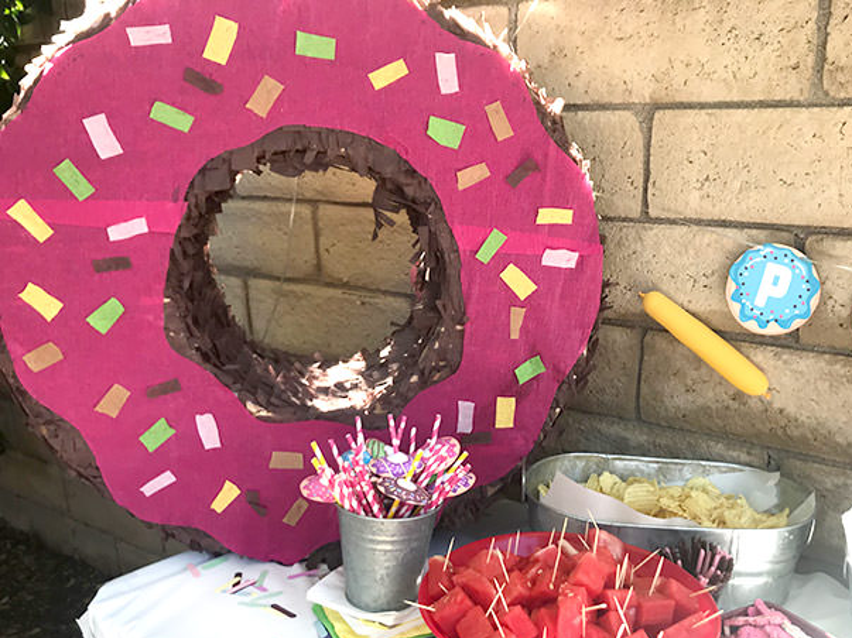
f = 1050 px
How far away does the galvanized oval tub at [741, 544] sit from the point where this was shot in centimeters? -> 121 centimeters
